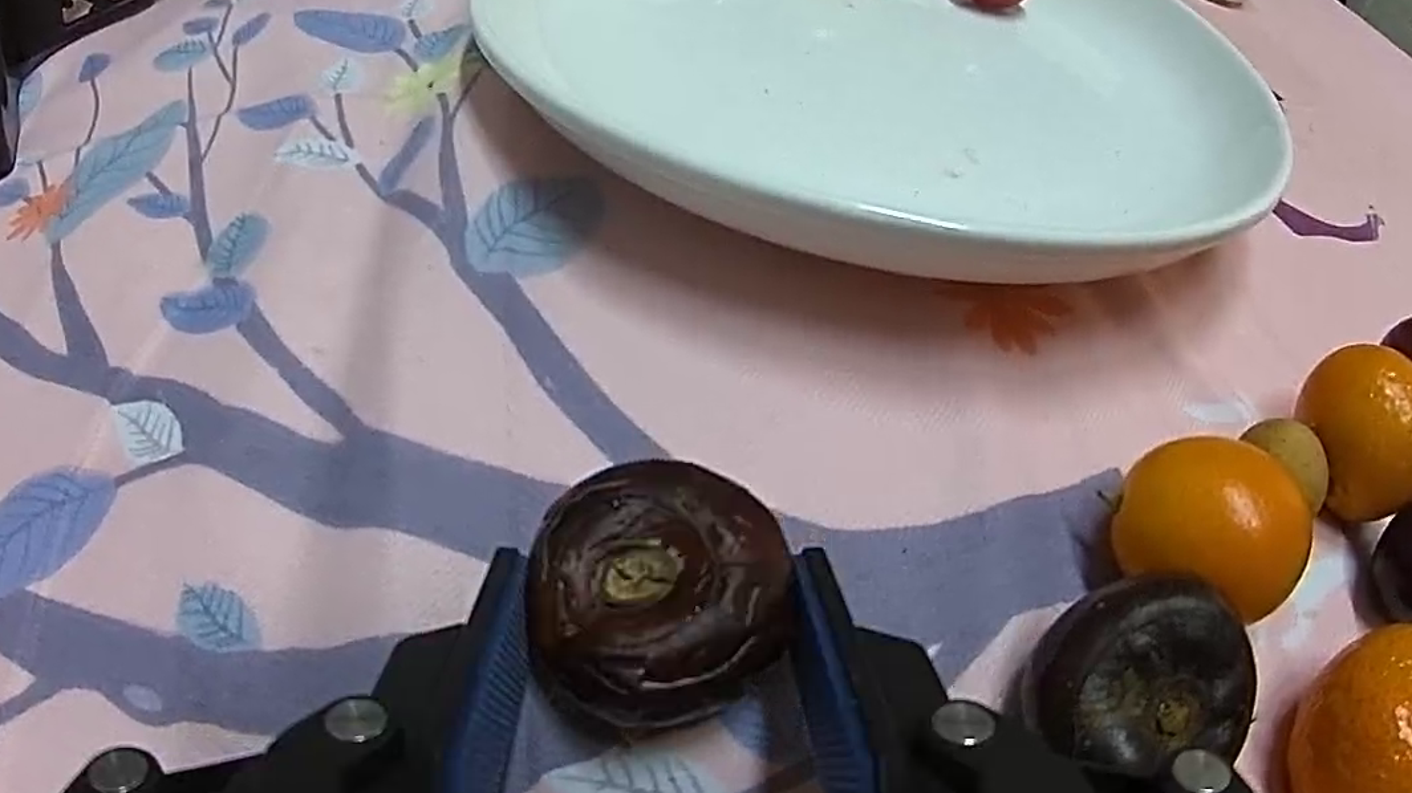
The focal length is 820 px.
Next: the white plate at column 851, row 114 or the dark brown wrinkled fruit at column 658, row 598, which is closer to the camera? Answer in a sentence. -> Of the dark brown wrinkled fruit at column 658, row 598 and the white plate at column 851, row 114, the one nearer the lens is the dark brown wrinkled fruit.
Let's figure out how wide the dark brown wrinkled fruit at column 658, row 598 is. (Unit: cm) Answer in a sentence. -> The physical width of the dark brown wrinkled fruit at column 658, row 598 comes out to 3.8 cm.
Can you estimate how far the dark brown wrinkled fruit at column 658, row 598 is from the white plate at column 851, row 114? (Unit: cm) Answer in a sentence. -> The direct distance between the white plate at column 851, row 114 and the dark brown wrinkled fruit at column 658, row 598 works out to 16.1 cm.
